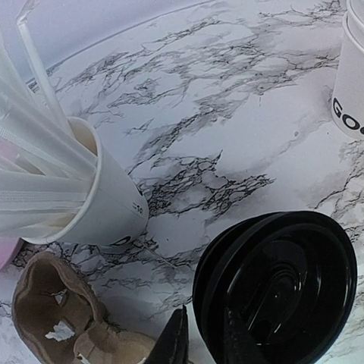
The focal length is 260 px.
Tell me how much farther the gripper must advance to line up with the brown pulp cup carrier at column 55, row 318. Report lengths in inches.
3.0 inches.
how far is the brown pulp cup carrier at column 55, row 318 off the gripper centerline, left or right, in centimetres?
Left 15.8 centimetres.
